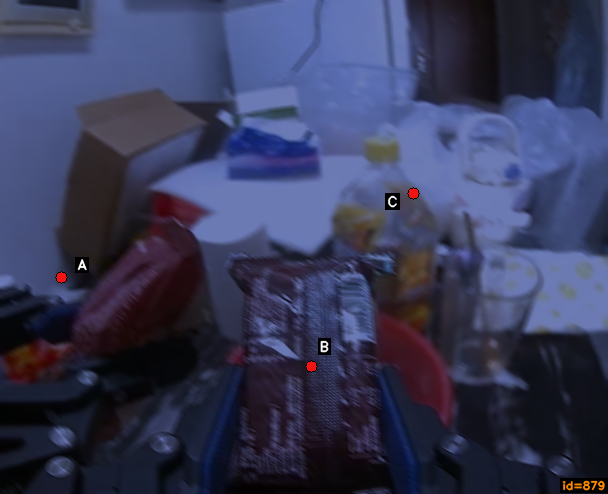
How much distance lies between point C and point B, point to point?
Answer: about 0.227 meters
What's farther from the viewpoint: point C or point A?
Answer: point A
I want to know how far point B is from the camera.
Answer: about 0.107 meters
